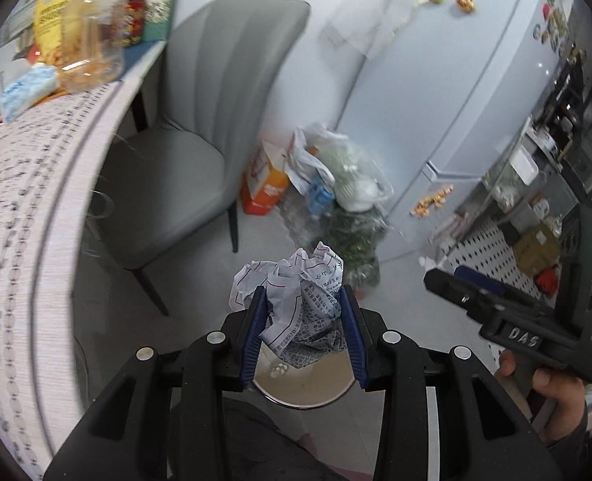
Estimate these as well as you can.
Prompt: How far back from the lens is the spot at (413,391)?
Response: approximately 51mm

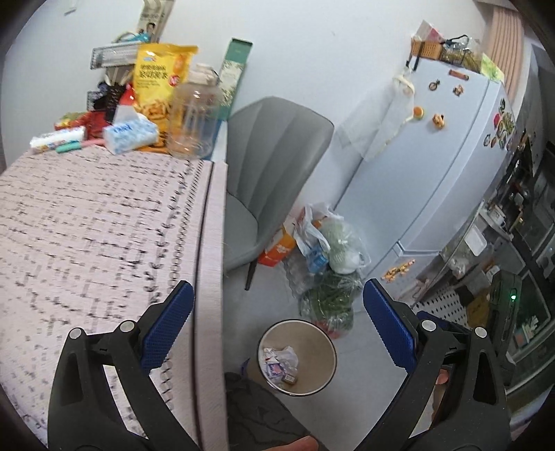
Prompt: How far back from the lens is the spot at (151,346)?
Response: approximately 62mm

